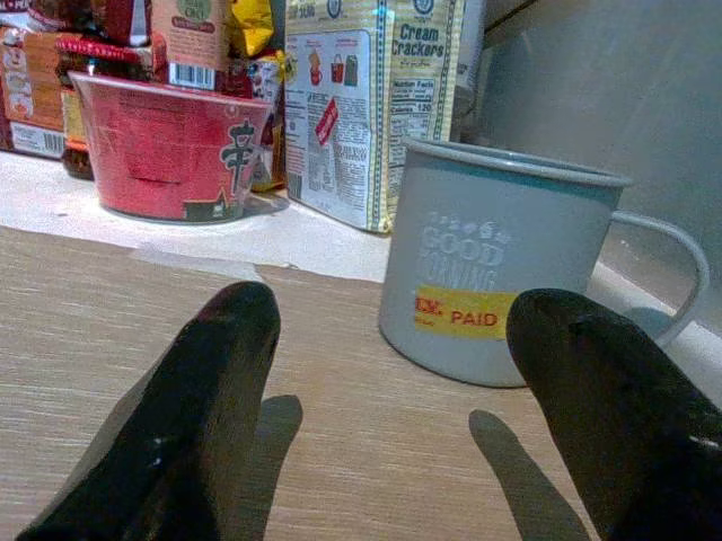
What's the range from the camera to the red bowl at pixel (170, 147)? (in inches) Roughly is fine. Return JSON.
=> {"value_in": 11}
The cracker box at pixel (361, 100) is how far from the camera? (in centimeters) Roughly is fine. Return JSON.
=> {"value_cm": 31}
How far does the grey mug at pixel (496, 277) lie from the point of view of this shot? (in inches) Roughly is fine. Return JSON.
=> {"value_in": 6}
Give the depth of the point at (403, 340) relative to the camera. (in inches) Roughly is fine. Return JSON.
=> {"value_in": 7}
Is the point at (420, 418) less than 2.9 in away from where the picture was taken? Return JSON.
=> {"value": false}
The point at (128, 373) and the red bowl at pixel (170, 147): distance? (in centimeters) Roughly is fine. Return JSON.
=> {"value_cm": 18}
